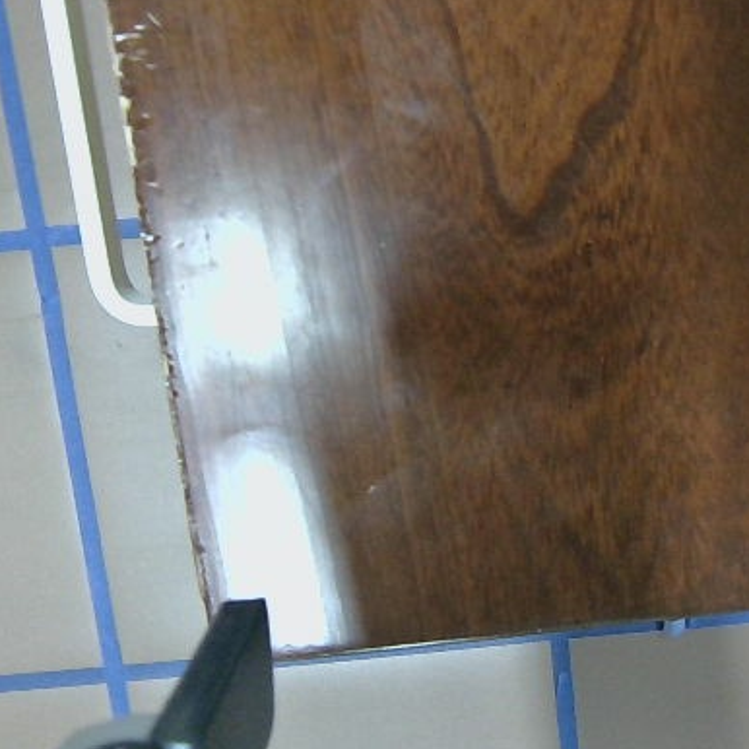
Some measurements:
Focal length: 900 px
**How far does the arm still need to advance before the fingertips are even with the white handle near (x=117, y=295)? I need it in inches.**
5.4 inches ahead.

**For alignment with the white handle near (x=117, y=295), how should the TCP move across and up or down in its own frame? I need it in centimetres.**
It's 12.8 centimetres to the left and 4.0 centimetres up.

